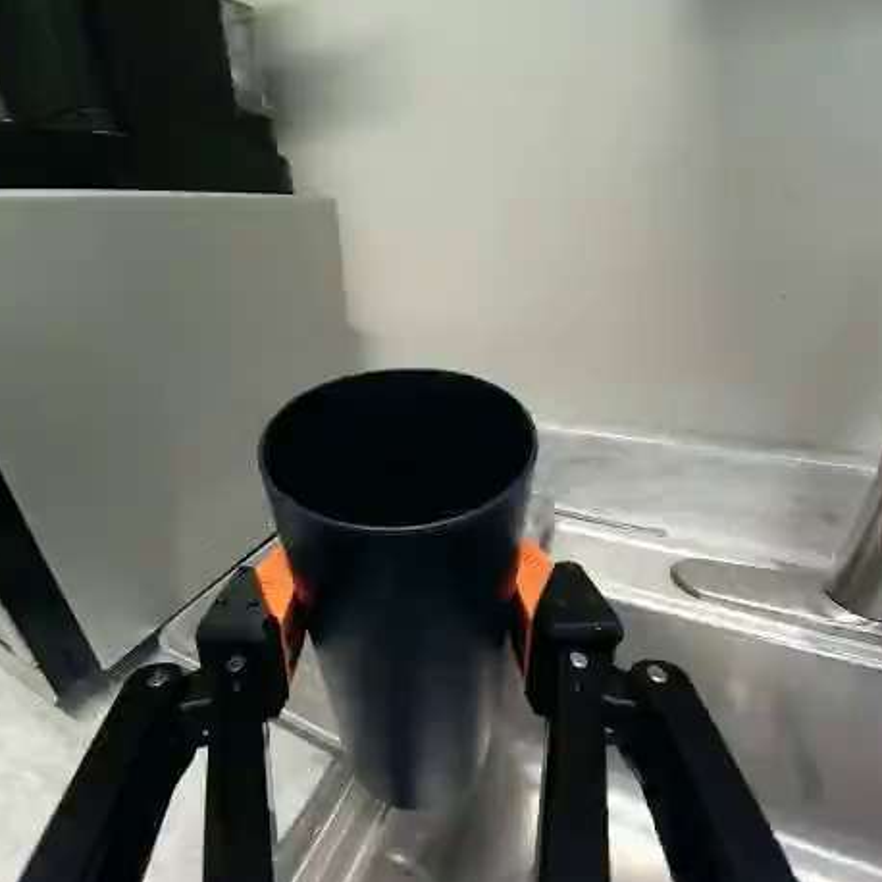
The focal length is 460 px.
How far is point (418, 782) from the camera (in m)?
0.160
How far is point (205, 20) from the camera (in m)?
0.328
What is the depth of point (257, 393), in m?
0.401
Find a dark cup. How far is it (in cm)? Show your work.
Location: (395, 472)
Opposite edges: (349, 758), (410, 370)
Size in pixels = sqrt((410 - 349)^2 + (758 - 370)^2) = 393 px
Actual size ≈ 13.9 cm
Depth = focal length * actual size / size in pixels = 460 * 13.9 / 393 = 16.3 cm
